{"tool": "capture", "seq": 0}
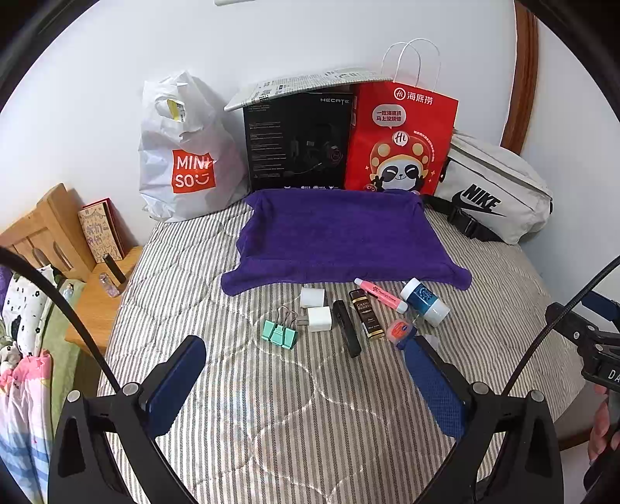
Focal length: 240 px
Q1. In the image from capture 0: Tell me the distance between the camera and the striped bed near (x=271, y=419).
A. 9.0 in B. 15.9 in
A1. A

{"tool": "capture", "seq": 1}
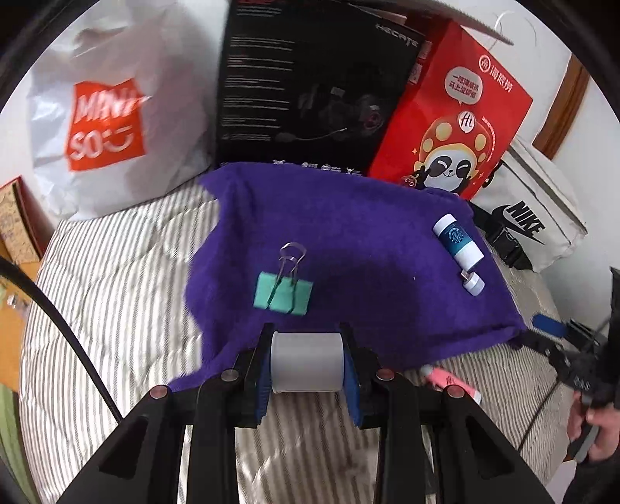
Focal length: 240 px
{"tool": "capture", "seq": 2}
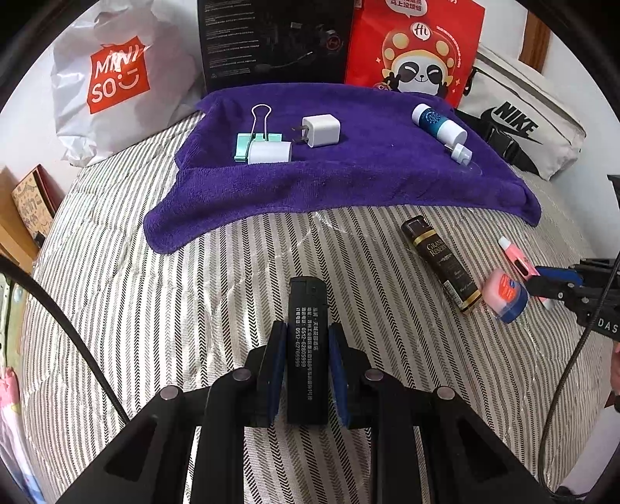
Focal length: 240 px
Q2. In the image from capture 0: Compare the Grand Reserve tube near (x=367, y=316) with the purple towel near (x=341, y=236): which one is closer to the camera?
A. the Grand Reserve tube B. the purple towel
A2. A

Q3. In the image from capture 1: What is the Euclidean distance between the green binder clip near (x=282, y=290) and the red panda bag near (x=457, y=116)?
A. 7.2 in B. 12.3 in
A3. B

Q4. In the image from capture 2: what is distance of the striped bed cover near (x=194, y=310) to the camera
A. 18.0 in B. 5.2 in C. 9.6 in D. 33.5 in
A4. B

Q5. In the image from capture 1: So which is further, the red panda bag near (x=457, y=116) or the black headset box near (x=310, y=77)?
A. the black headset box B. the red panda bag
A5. B

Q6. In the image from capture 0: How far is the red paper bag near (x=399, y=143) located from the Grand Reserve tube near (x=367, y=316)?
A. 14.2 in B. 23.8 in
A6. A

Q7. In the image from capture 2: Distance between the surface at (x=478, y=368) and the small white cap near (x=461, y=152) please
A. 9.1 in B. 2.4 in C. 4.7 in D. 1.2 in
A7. A

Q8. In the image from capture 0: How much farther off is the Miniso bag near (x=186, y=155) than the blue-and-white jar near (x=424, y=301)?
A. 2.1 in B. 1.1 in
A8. A

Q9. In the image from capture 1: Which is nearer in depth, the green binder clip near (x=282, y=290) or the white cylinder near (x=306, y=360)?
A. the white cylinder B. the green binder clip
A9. A

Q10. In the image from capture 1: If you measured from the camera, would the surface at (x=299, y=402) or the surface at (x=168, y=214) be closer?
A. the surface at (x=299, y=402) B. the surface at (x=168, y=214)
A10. A

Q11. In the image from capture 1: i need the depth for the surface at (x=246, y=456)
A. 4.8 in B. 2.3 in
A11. A

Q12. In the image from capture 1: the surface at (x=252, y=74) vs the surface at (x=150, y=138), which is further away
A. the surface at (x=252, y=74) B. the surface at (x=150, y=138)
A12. A

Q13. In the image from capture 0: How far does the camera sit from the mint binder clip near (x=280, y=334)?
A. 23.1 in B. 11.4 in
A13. B

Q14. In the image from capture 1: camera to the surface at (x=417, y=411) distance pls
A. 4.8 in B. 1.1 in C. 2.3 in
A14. C

